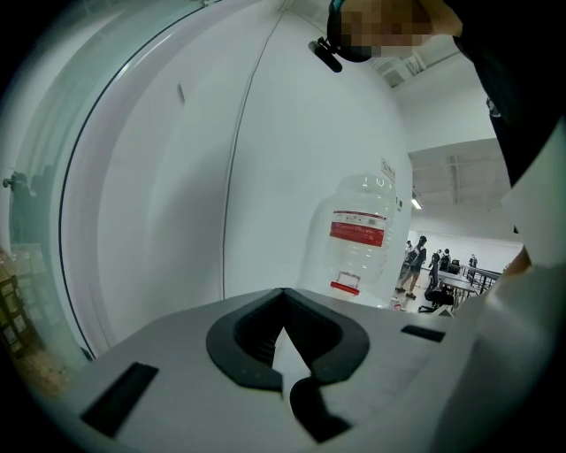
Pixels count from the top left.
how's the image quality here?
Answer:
It's brightly lit but a bit soft, with strong fisheye distortion and dark corners.
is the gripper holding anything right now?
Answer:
nothing that I can see
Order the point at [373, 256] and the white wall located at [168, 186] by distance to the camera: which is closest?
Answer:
The white wall located at [168, 186].
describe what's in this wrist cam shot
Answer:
A fisheye view past a grey and black gripper shows a big clear plastic bottle with a red and white label by a white wall, a person with a blurred face leaning in at the top right, and people and tables in the background.
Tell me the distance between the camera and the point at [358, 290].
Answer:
40.6 centimetres.
